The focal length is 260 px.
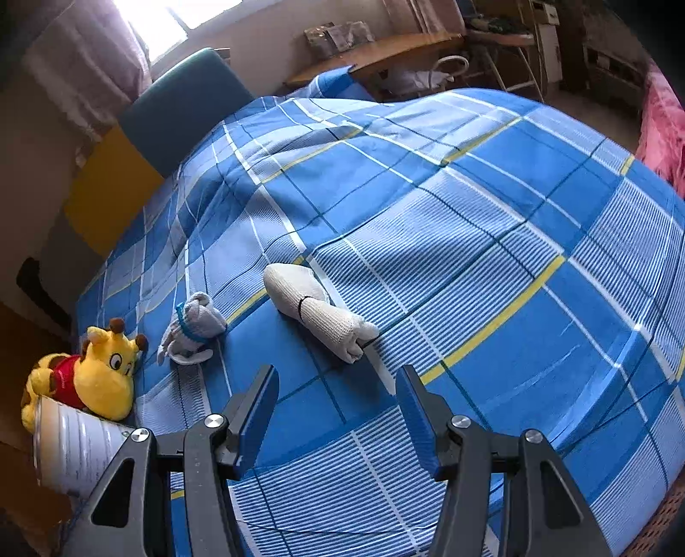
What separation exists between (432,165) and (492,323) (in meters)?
0.181

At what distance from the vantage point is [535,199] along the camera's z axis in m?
0.175

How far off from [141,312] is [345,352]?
0.431 meters

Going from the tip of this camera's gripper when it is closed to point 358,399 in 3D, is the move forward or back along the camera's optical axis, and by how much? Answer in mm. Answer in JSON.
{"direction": "forward", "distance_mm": 46}

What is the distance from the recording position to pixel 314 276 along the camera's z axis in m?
0.241

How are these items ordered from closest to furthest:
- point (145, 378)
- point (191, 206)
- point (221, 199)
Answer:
point (145, 378) → point (221, 199) → point (191, 206)

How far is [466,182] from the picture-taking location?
214mm

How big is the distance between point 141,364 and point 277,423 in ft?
0.923

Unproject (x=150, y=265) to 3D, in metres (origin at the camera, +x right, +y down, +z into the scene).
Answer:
(-0.410, -0.073, 0.469)

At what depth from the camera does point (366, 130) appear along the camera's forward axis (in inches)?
12.58

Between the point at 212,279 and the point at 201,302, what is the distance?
0.082 m

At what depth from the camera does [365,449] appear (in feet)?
0.511

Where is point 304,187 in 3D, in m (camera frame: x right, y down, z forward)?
(-0.040, -0.137, 0.301)

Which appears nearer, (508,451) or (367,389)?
(508,451)

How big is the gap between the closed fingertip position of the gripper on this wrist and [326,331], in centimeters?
4.1

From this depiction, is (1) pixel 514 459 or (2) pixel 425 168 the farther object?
(2) pixel 425 168

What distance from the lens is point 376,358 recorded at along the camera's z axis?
0.603 ft

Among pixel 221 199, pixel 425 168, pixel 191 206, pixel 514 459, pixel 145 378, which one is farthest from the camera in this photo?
pixel 191 206

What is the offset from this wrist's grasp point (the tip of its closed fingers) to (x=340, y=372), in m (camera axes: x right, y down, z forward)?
(0.002, 0.018, 0.062)

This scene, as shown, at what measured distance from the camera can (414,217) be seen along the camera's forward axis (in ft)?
0.724

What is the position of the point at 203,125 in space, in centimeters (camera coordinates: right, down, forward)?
(-39.8, -51.7, 58.2)

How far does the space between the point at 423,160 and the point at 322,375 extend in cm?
24.4

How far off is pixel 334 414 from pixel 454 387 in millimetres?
86

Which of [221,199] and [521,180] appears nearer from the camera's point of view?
[521,180]

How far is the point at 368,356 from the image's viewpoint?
0.187 m

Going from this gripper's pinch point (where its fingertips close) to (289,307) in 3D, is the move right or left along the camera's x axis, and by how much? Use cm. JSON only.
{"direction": "left", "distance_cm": 3.6}

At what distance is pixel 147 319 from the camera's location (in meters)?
0.366
